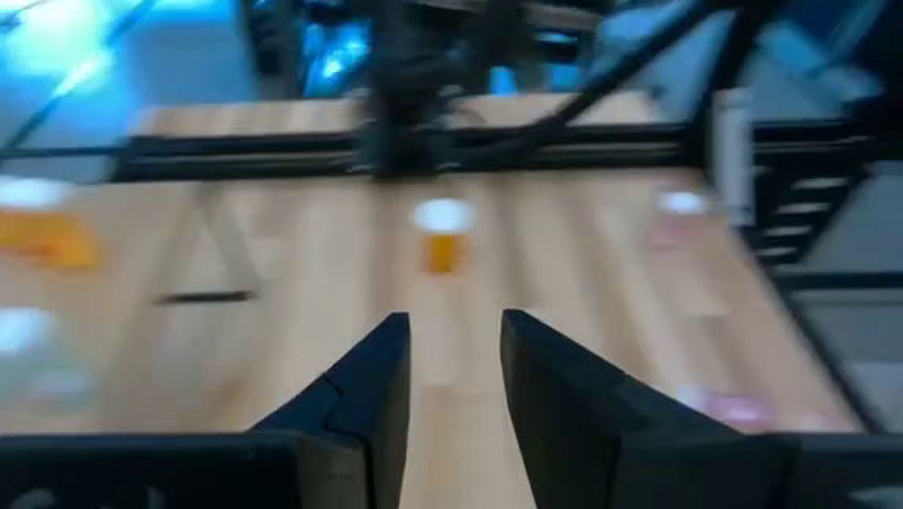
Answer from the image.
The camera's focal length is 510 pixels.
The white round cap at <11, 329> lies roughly 22.9 cm from the fingertips.
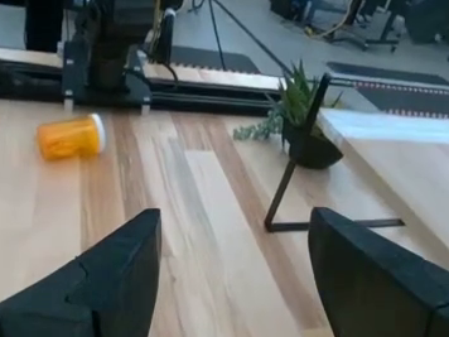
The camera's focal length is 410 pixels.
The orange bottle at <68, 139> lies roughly 39.5 cm from the fingertips.
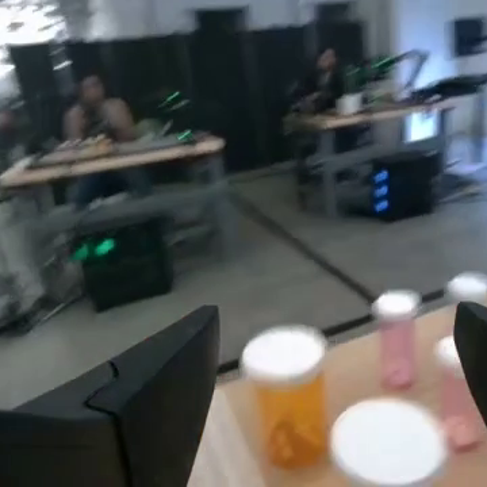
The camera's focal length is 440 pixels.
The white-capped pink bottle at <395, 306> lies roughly 17.6 cm from the fingertips.
